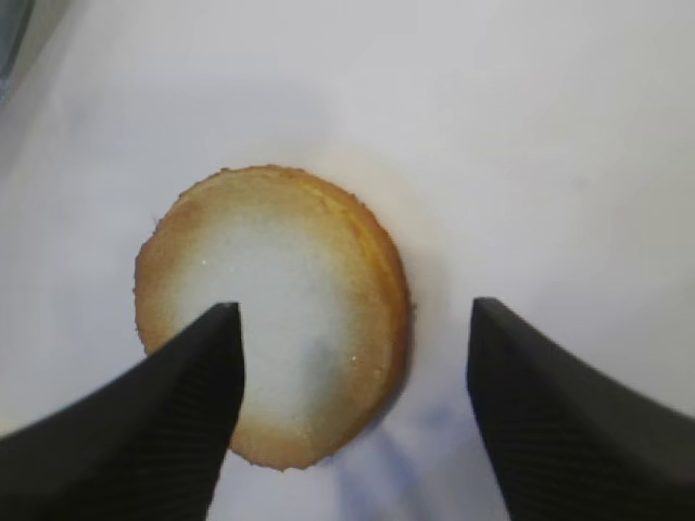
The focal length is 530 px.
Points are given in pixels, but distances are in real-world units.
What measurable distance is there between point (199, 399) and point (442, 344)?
3.57 inches

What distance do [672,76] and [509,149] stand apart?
0.135ft

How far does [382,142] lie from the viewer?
0.536 ft

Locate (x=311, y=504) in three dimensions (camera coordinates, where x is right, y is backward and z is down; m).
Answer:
(-0.014, -0.194, 0.097)

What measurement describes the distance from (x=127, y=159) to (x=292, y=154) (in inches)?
2.83

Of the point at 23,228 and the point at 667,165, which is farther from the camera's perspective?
the point at 23,228

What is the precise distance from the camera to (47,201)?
224 mm

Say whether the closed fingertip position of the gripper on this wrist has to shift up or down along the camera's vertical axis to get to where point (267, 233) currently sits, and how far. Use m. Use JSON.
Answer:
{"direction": "up", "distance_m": 0.029}

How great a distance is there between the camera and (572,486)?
7.1 centimetres

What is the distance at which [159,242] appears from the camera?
0.592 ft

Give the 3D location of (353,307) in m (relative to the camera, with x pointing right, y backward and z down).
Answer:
(0.001, -0.156, 0.021)

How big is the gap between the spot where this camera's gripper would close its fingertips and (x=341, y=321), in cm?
3.7

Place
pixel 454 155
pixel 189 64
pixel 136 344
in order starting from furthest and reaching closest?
1. pixel 136 344
2. pixel 189 64
3. pixel 454 155

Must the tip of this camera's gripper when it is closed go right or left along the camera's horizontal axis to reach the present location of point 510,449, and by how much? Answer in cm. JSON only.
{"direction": "right", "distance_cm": 2.8}

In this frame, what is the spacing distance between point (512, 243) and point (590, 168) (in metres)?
0.028

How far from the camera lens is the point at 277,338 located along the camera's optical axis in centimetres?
16.7

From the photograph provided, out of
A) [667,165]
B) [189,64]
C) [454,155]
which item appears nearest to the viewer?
[667,165]

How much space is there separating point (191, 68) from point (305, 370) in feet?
0.364

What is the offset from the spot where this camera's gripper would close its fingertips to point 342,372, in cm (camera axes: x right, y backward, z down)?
(-0.3, -4.0, 1.3)

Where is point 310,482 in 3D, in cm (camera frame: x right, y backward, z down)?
(-1.4, -19.2, 8.9)

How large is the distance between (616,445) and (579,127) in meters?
0.099

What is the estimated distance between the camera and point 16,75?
0.631 ft

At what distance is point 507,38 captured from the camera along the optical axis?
14.5cm

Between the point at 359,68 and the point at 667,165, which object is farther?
the point at 359,68

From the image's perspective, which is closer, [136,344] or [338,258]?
[338,258]

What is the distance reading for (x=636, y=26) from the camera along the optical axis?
0.132 metres

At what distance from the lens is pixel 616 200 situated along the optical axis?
14.0 centimetres
